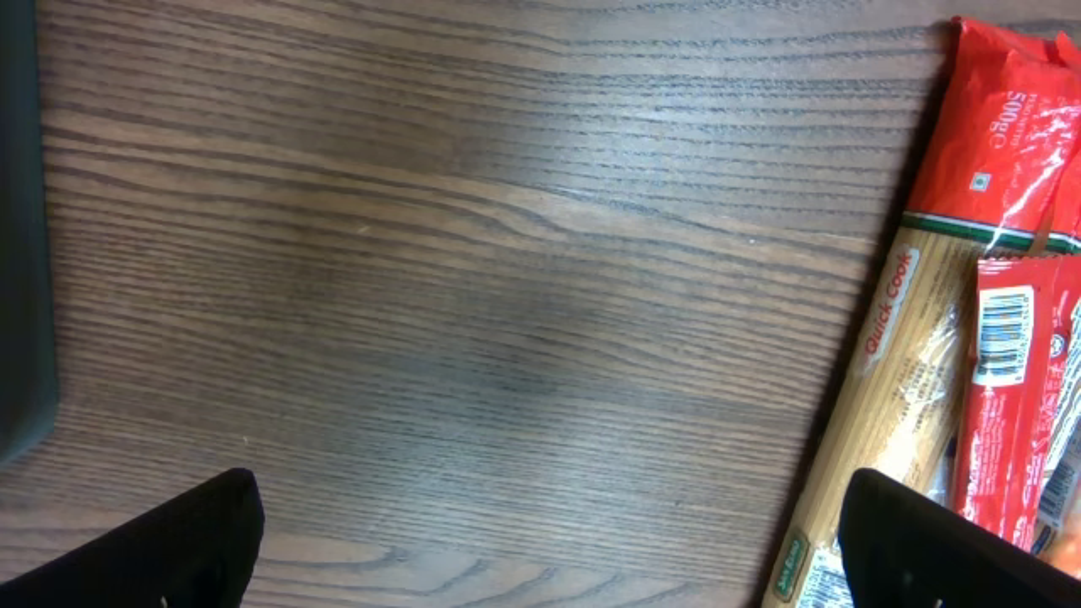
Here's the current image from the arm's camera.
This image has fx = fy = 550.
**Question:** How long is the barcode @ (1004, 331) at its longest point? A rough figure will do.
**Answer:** 33 mm

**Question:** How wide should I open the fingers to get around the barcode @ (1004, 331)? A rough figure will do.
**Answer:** 16 mm

